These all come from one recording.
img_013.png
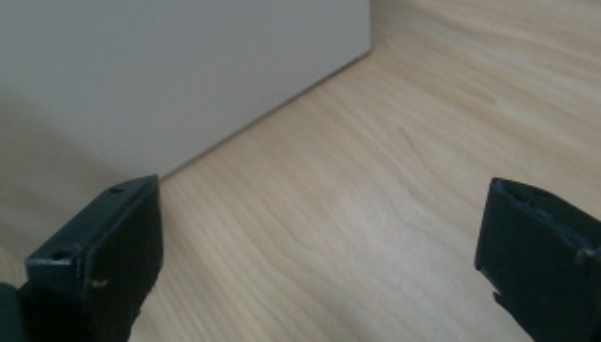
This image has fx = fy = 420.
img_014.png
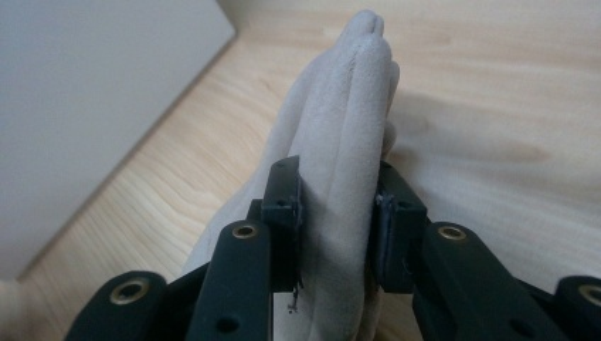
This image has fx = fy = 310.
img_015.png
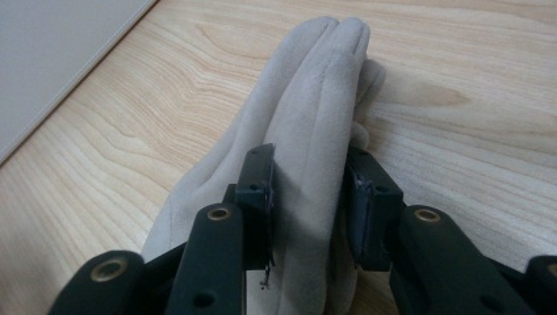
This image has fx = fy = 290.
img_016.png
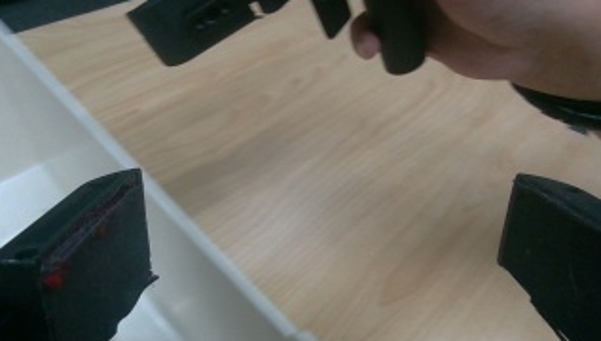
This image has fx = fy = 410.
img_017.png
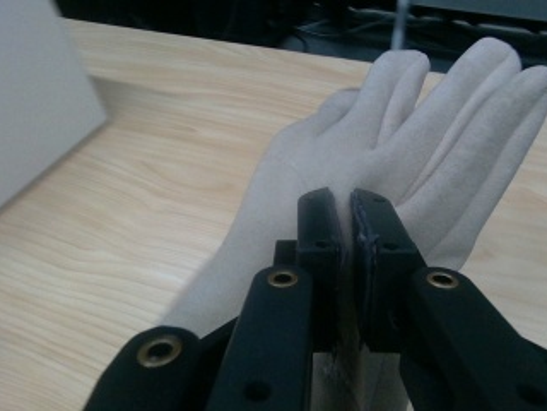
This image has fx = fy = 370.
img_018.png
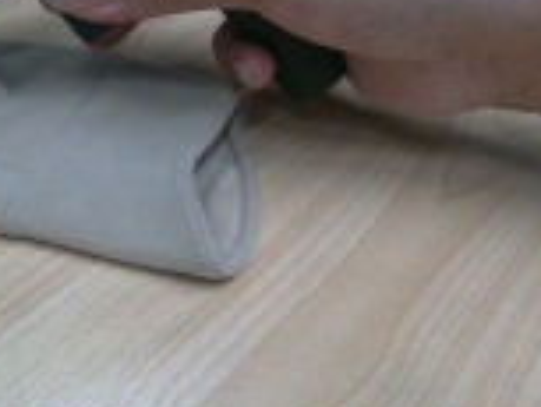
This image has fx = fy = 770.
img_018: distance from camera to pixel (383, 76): 22.2 centimetres
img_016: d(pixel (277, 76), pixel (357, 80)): 9.3 centimetres
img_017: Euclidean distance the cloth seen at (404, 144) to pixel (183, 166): 27.6 centimetres
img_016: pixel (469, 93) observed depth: 49.2 centimetres
